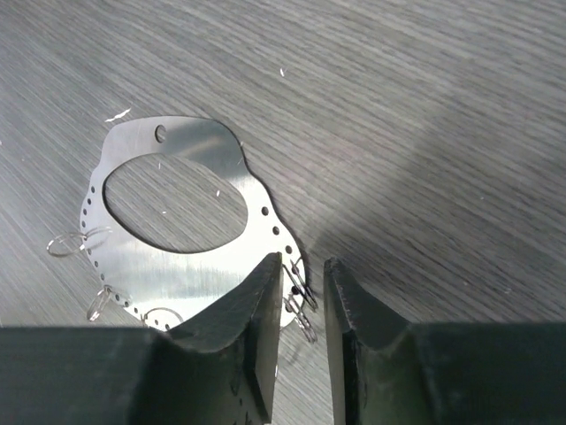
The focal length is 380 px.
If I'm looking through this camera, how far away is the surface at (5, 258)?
Roughly 0.345 meters from the viewpoint.
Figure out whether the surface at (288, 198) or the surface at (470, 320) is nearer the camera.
Pretty sure it's the surface at (470, 320).
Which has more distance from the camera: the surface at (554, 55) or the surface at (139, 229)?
The surface at (139, 229) is further.
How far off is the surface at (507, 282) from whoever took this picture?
Depth: 0.115 meters.
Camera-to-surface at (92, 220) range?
I'd say 0.248 meters.
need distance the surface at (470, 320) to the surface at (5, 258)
That's roughly 0.375 meters.
